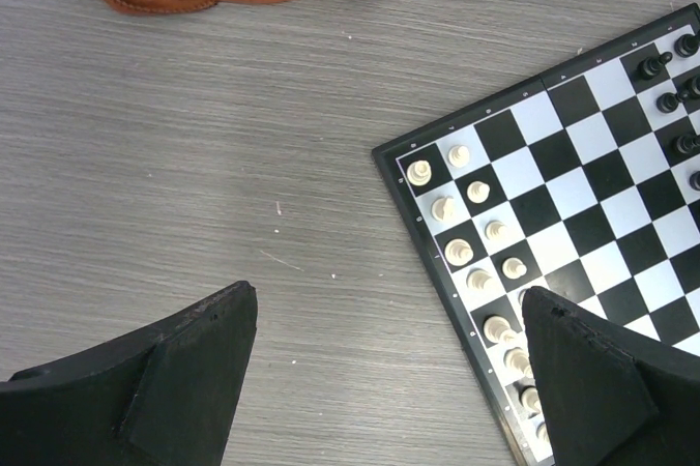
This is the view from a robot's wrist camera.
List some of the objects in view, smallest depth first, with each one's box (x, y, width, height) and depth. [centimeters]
1. white chess piece: [407, 161, 25, 25]; 31.5 cm
2. white chess piece: [431, 197, 25, 25]; 31.7 cm
3. white chess piece: [483, 316, 35, 28]; 31.8 cm
4. white chess piece: [467, 181, 23, 23]; 32.3 cm
5. white chess piece: [502, 258, 26, 22]; 32.3 cm
6. white chess piece: [447, 145, 23, 23]; 32.7 cm
7. white chess piece: [444, 239, 29, 27]; 32.8 cm
8. black chess piece: [638, 52, 35, 28]; 33.9 cm

